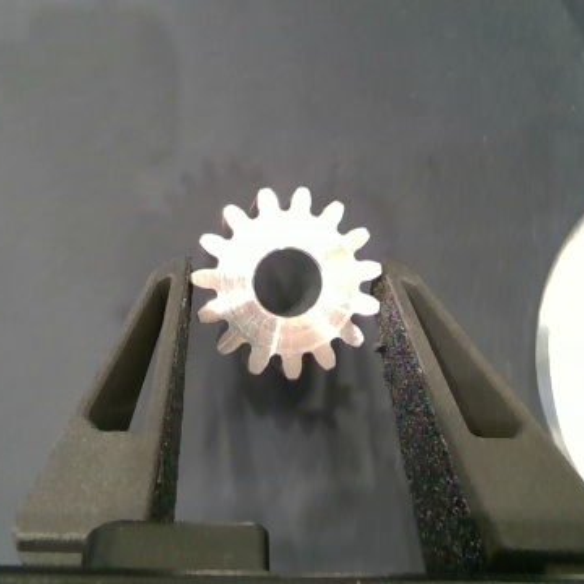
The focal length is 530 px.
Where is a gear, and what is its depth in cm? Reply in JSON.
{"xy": [289, 334], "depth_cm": 11.9}
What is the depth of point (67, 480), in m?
0.07
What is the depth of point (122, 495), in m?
0.07
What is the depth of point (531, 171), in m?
0.17
